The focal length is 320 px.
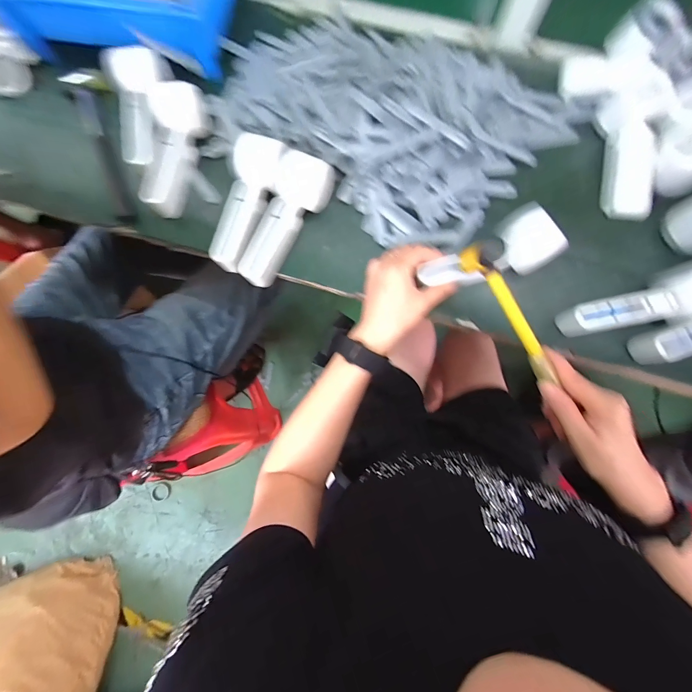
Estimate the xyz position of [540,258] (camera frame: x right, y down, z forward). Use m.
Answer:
(0.231, -0.104, 0.376)

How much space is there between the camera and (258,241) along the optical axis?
36.7 cm

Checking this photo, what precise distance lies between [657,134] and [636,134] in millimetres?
25

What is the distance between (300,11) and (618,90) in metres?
0.47

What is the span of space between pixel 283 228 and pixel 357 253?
96 millimetres

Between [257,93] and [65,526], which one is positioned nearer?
[257,93]

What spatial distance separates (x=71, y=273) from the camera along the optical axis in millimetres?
636

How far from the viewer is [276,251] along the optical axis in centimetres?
37.9

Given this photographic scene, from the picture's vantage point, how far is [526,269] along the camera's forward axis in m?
0.39

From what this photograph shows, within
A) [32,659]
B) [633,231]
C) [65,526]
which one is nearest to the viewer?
[633,231]

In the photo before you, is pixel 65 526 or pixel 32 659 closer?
pixel 32 659

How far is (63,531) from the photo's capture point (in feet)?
3.47

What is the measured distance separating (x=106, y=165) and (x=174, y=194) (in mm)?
124

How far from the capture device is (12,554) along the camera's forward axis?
1.02 meters

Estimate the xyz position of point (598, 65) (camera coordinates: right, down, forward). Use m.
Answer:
(0.365, -0.405, 0.456)

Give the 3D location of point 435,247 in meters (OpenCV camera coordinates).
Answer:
(0.113, -0.125, 0.400)

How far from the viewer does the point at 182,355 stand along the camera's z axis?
535 millimetres

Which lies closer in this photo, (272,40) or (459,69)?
(459,69)

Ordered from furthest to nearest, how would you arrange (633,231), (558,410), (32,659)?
(32,659) → (633,231) → (558,410)

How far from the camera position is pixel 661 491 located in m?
0.29

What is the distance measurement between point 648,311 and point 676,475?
49.8 centimetres

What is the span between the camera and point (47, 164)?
501mm

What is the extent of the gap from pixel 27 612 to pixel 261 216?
1227mm
